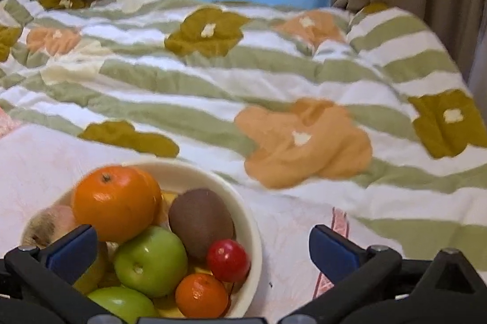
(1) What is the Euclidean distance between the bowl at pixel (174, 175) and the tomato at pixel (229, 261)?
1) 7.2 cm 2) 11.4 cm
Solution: 2)
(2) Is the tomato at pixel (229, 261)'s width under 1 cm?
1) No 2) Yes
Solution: 1)
